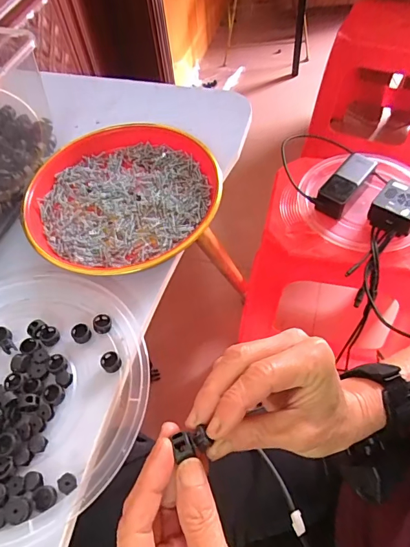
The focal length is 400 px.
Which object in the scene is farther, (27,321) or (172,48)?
(172,48)

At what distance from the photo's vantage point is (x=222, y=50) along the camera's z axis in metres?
1.977

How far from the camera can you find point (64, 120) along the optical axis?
1.919 ft

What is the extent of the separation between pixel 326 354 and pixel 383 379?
0.282ft

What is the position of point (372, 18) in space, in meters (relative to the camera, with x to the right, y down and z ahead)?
(0.465, -0.709, 1.115)

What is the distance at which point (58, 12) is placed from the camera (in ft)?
3.744

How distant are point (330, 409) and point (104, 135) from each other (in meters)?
0.425

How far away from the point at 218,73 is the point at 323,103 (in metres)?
0.812

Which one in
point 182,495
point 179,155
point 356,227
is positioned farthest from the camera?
point 356,227

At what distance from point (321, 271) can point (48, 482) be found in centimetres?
54.6

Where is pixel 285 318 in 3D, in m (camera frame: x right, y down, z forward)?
(0.220, 0.123, 1.097)

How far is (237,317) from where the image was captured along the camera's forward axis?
1.226 metres

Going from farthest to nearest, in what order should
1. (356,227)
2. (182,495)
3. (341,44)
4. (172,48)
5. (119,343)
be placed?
(172,48)
(341,44)
(356,227)
(119,343)
(182,495)

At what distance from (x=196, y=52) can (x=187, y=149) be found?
1676 mm

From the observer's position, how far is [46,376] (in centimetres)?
35.4

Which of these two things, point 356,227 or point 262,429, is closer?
point 262,429

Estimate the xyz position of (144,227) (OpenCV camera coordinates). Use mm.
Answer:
(-67, -50, 443)

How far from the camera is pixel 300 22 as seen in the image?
1.689m

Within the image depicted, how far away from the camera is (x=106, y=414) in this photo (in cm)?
34.1

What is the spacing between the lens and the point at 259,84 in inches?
71.91

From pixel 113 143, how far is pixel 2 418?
346 millimetres

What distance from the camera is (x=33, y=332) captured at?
0.378 metres

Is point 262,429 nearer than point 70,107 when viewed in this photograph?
Yes
